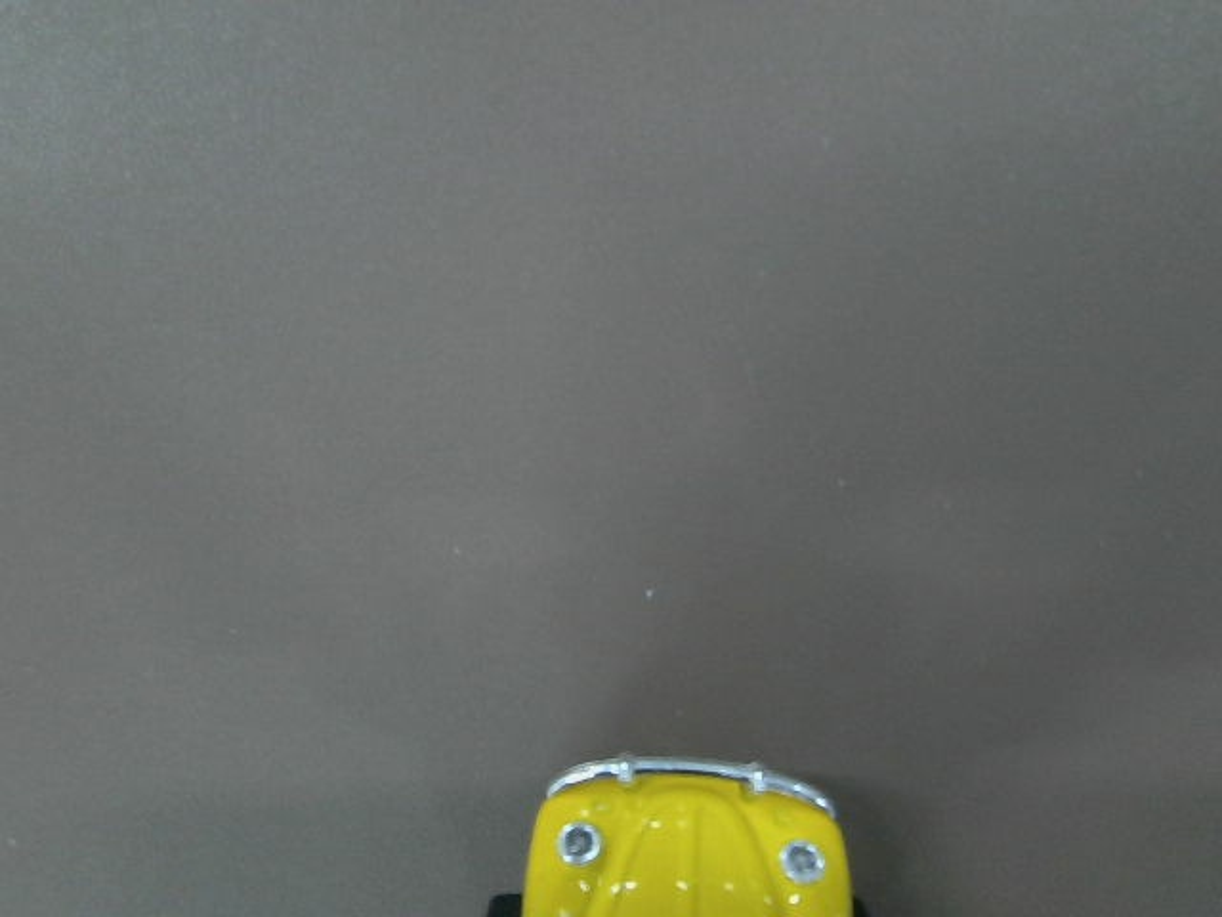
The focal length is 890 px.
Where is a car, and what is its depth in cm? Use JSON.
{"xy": [638, 835], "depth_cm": 12.6}
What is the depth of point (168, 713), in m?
0.17
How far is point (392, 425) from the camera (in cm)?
15.9
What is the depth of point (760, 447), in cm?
15.7
